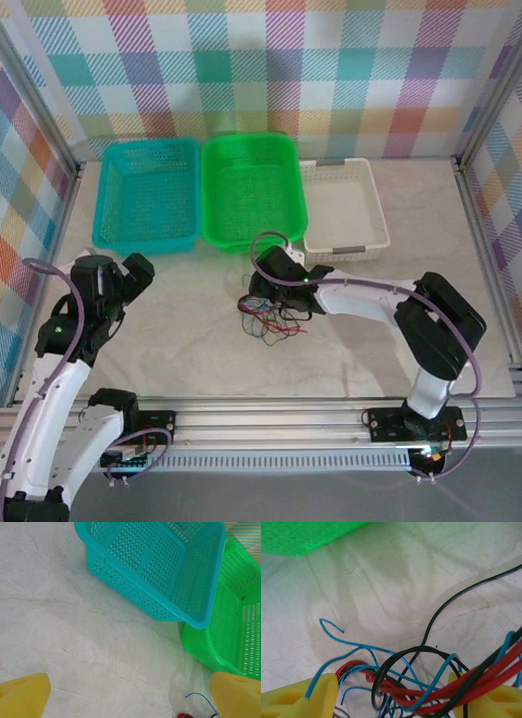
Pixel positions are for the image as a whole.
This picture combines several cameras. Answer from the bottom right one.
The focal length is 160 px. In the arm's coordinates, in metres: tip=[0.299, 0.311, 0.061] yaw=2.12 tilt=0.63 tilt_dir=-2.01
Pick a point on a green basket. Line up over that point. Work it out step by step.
Green basket: at (301, 538)
Where the gripper would land: (411, 665)
Error right in the image ≈ -0.081 m
Error up in the image ≈ 0.107 m
Image right, in the arm's axes = (cos(yaw), sin(yaw)) = (cos(2.12), sin(2.12)) = (-0.522, 0.853)
Image up, in the arm's axes = (-sin(yaw), cos(yaw)) = (-0.853, -0.522)
Move = error right · image right + error up · image up = -0.081 · (-0.522, 0.853) + 0.107 · (-0.853, -0.522) = (-0.049, -0.125) m
Target = tip + move = (0.299, 0.311) + (-0.049, -0.125) = (0.250, 0.186) m
Length of the move = √((-0.049)² + (-0.125)²) = 0.134 m
Already lined up (within 0.02 m)? 0.134 ≥ 0.02, so no
